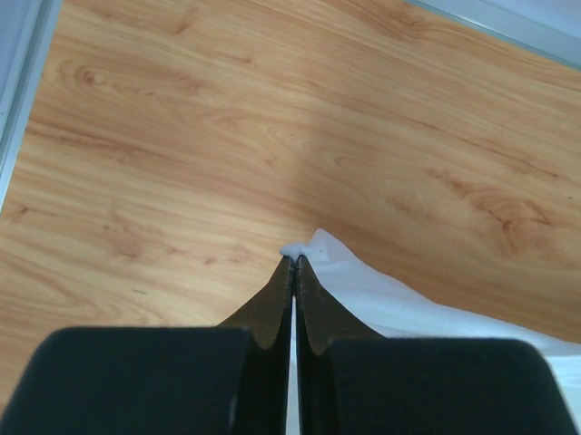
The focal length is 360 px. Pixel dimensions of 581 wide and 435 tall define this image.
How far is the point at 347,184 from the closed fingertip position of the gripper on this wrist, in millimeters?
175

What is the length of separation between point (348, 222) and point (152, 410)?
0.289 metres

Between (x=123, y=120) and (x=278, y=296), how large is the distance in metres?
0.261

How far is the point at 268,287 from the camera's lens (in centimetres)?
10.8

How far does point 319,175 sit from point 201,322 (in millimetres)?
164

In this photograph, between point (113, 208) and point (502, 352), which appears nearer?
point (502, 352)

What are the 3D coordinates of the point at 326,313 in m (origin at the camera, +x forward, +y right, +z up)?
(0.089, 0.007, -0.023)

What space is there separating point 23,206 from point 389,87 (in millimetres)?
327

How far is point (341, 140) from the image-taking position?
30.7cm

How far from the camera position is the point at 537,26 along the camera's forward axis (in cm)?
31.4

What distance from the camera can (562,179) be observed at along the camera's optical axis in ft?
1.058

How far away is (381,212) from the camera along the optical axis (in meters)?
0.313

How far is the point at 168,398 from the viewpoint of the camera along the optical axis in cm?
2.9

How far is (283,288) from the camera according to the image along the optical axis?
0.108 metres

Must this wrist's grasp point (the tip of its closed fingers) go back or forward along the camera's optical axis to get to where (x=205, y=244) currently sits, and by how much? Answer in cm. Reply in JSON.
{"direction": "forward", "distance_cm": 15.6}

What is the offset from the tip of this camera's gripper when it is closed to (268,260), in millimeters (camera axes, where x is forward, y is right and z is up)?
(161, -24, -15)

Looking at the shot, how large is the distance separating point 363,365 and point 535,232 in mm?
363

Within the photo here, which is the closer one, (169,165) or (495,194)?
(169,165)

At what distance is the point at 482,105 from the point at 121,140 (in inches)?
12.43

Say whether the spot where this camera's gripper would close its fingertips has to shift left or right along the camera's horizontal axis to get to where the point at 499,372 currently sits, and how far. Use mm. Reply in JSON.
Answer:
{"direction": "right", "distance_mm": 19}

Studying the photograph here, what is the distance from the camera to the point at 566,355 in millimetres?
329

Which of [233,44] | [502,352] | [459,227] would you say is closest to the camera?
[502,352]

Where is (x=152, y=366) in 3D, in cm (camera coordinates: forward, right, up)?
(3.1, -1.3, -1.3)

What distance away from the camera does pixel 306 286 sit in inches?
4.27

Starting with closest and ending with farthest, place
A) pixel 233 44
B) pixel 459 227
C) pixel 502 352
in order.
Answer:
pixel 502 352 < pixel 233 44 < pixel 459 227

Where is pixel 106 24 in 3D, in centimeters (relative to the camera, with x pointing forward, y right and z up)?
(28.9, -15.7, 16.2)
